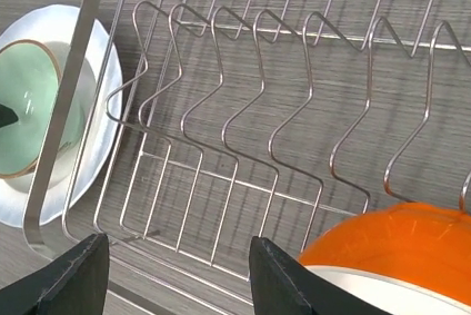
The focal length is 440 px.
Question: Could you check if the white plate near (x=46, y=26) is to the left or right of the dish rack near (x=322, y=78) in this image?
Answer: left

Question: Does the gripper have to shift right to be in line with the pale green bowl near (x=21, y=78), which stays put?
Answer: nope

